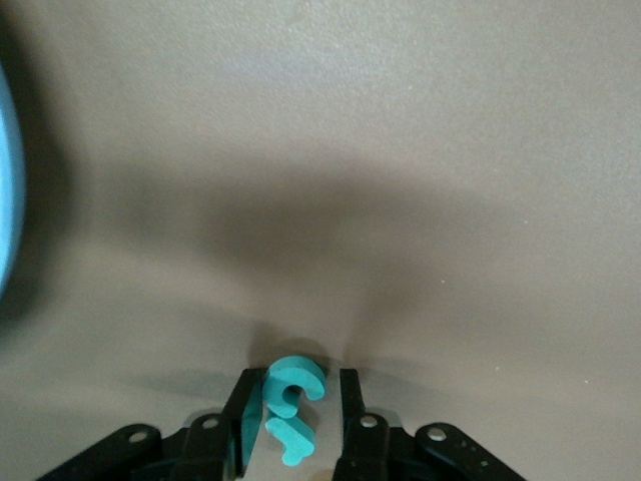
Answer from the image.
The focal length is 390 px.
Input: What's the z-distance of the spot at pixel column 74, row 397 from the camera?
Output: 162 mm
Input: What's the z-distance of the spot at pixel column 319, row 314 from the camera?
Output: 153 mm
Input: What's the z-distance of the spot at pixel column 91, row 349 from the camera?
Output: 155 mm
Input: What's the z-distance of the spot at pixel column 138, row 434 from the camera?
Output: 108 mm
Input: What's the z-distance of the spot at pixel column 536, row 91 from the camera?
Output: 130 mm
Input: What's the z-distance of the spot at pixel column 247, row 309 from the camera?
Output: 152 mm
